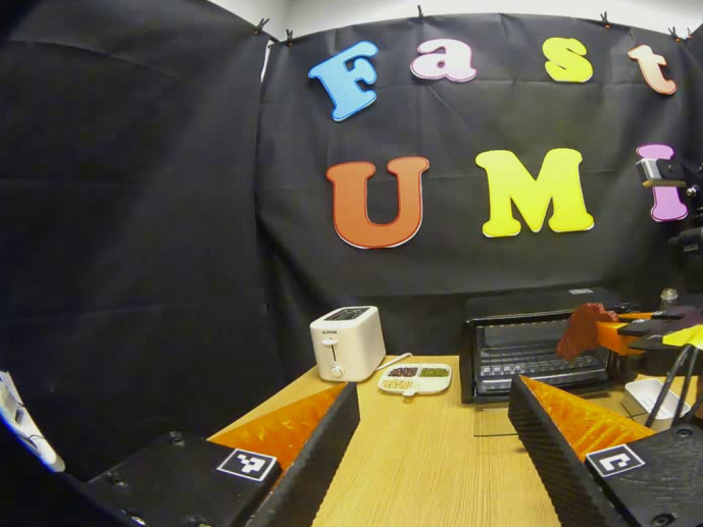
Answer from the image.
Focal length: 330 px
So how far away from us is point (443, 338) in this picture?

The depth of point (443, 338) is 85 centimetres.

Please estimate how far point (154, 267) lies from point (236, 201).

A string stretched from point (154, 267) to point (236, 201) would measure 32 centimetres.

Need the closer of point (154, 267) and point (440, 299) to the camera.

Checking point (154, 267) against point (440, 299), the one with less depth is point (154, 267).

